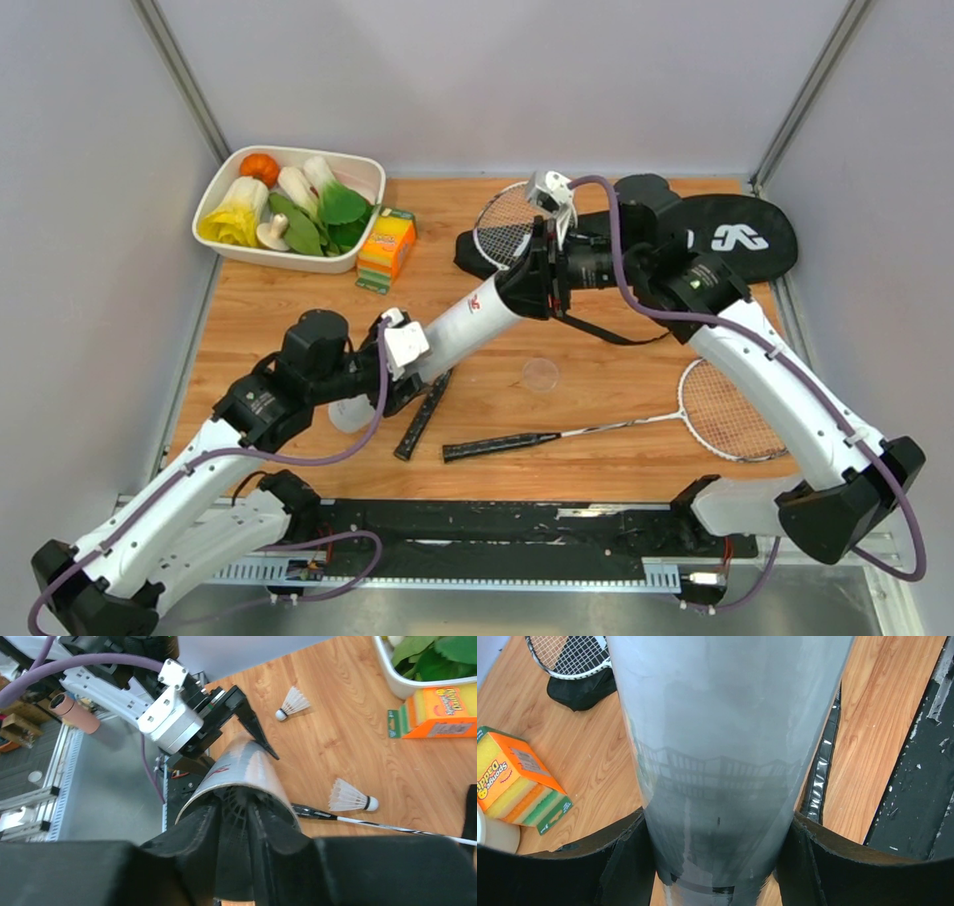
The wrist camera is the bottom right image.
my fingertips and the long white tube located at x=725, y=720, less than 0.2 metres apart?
yes
